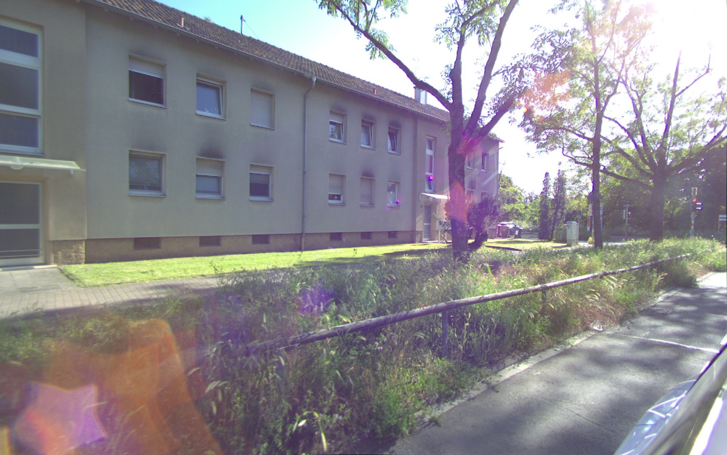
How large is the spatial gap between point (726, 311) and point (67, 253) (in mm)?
14977

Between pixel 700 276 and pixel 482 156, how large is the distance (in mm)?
20244

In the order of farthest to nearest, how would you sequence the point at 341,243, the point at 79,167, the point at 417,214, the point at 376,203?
the point at 417,214, the point at 376,203, the point at 341,243, the point at 79,167

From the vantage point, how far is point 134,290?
708 centimetres

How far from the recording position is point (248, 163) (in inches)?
558

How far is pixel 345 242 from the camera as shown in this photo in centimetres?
1777

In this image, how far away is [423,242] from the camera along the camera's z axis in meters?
19.2

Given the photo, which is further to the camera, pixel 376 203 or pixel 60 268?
pixel 376 203

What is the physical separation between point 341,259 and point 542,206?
71.3ft

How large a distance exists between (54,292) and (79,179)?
4.88m

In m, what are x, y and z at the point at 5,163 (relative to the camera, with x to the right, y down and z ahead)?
(-8.00, -1.29, 8.52)

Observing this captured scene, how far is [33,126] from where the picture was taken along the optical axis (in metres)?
9.95

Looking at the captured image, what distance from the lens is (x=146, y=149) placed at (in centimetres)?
1177

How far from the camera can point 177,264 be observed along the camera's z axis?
10129 mm

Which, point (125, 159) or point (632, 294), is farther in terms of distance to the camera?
point (125, 159)

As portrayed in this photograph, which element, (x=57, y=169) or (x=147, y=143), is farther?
(x=147, y=143)

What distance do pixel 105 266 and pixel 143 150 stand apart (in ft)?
13.3

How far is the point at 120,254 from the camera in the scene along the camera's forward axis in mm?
11401

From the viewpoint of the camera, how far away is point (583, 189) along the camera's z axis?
50.3 meters

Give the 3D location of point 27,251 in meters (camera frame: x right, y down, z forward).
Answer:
(-8.73, 0.71, 9.91)

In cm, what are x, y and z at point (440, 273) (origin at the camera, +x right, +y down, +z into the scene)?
(153, 91, 704)

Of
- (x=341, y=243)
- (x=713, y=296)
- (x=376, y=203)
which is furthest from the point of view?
(x=376, y=203)

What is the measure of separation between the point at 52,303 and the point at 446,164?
68.5 feet
